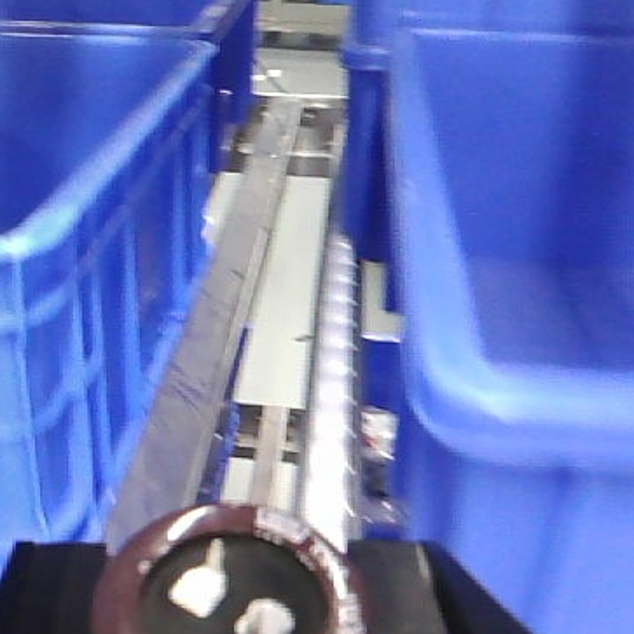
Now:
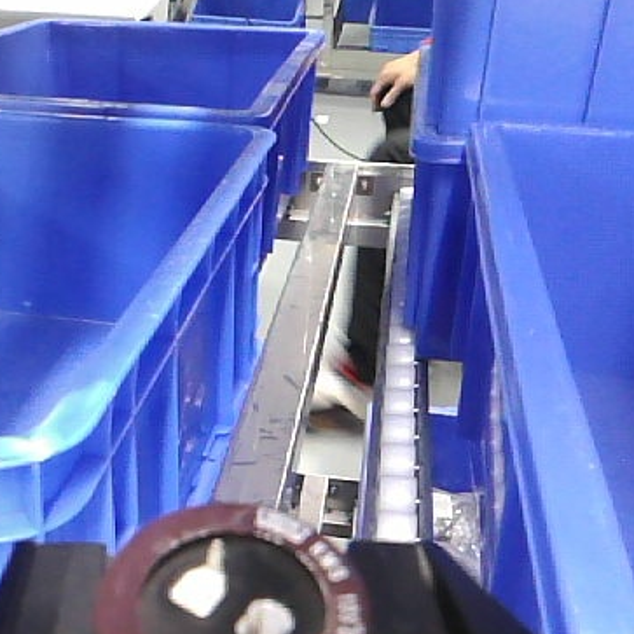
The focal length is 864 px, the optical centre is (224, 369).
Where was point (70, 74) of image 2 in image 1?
[23, 10]
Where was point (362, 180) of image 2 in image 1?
[306, 113]
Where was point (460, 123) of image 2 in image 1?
[382, 32]
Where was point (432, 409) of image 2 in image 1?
[364, 297]
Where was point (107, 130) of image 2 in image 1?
[58, 46]
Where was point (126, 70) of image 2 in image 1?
[76, 8]
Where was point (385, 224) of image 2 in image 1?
[327, 154]
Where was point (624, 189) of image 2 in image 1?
[526, 89]
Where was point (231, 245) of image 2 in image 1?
[177, 138]
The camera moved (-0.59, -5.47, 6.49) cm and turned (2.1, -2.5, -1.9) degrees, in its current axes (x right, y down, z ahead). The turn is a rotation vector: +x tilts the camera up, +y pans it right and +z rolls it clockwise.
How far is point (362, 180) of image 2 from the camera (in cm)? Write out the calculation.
Same point in image 1: (306, 113)
Lens distortion: small
With the camera's turn undone = (306, 113) rotated by (-2.1, 2.5, 1.9) degrees = (351, 149)
Shift in y = 149 - 180 = -31 px
Pixels from centre = 149 - 369 = -220 px
Depth = (focal length × move down - pixels from centre × move ahead) / shift = (864 × (-5.47) - (-220) × 6.49) / (-31) = (-4726.08 - (-1427.8)) / (-31) = -3298.28 / (-31) = 106.4 cm
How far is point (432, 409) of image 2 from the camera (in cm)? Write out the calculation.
Same point in image 1: (364, 297)
Lens distortion: small
With the camera's turn undone = (364, 297) rotated by (-2.1, 2.5, 1.9) degrees = (404, 334)
Shift in y = 334 - 409 = -75 px
Pixels from centre = 334 - 369 = -35 px
Depth = (focal length × move down - pixels from centre × move ahead) / shift = (864 × (-5.47) - (-35) × 6.49) / (-75) = (-4726.08 - (-227.15)) / (-75) = -4498.93 / (-75) = 60.0 cm
